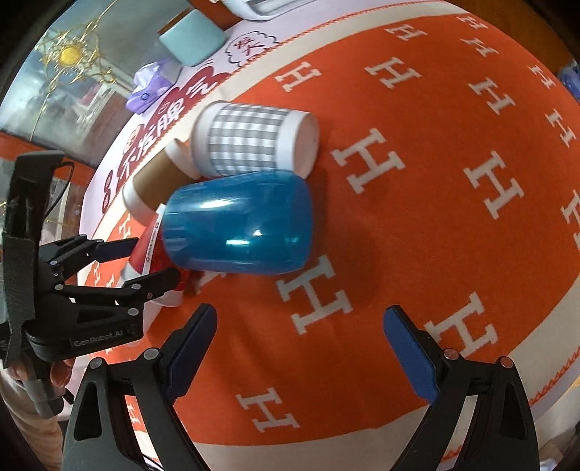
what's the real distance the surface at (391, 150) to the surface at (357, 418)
Roughly 21.6 cm
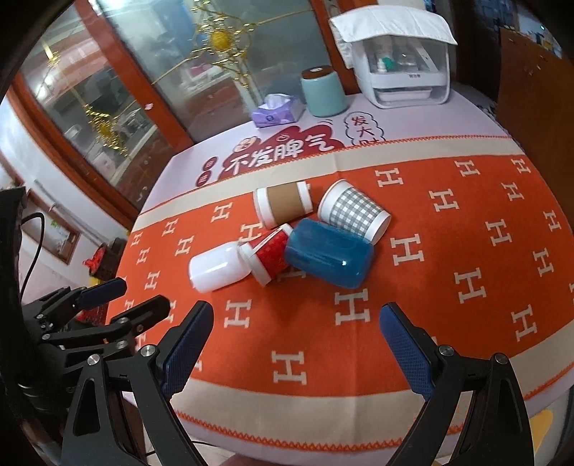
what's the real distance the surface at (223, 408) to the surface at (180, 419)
Roughly 10.8 cm
